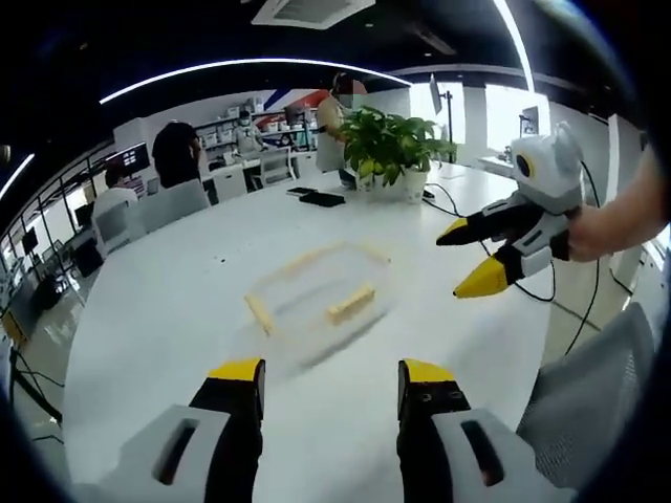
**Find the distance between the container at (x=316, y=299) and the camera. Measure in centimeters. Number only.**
33.8

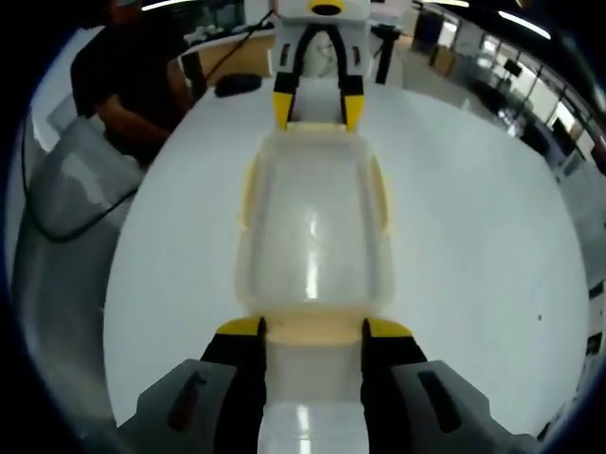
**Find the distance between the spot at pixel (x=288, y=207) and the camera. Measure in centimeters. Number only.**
16.1

